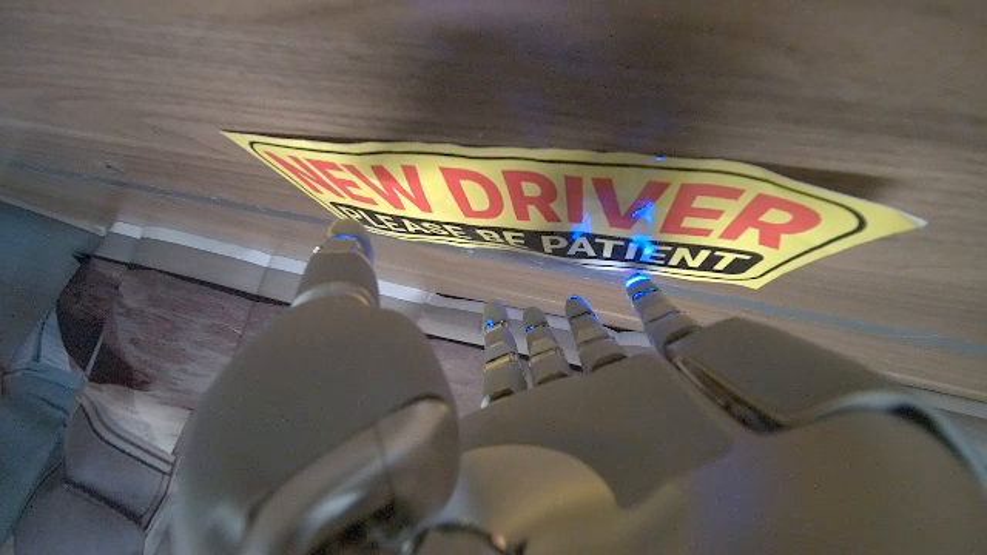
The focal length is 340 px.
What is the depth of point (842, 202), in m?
0.098
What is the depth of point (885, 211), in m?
0.096
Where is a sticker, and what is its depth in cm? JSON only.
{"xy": [704, 221], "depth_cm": 13.6}
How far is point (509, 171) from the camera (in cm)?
13.6
